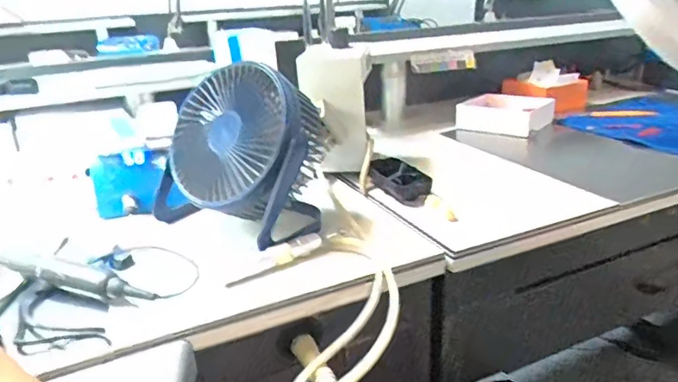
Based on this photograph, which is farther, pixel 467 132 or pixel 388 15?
pixel 388 15

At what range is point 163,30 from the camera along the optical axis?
6.897 feet

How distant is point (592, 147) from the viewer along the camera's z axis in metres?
0.866

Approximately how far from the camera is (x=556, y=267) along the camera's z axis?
77.0cm

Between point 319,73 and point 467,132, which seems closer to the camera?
point 319,73

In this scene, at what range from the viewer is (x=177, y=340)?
43.3 centimetres

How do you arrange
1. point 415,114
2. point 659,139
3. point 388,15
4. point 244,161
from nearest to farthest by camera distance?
point 244,161 → point 659,139 → point 415,114 → point 388,15

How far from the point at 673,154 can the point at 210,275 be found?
0.729 meters

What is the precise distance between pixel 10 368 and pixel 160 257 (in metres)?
0.195

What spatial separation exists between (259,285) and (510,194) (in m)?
0.415

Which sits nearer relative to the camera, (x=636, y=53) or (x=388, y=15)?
(x=636, y=53)

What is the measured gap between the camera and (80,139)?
73.3cm

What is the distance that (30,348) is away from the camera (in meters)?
0.418

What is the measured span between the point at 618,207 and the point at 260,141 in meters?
0.428

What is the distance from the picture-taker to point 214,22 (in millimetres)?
2090

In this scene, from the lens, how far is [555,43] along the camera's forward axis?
1.169 metres

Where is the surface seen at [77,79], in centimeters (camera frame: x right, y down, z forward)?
(-39.7, -16.9, 80.3)

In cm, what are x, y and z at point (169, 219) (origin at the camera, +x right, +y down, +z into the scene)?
(-19.7, 3.3, 61.4)

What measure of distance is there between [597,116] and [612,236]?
1.272 feet

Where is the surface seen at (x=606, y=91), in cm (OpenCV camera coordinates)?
(64.2, -23.9, 126.9)

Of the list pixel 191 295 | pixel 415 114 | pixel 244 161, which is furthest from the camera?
pixel 415 114

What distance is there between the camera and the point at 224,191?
1.802 ft

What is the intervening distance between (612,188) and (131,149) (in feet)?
2.513
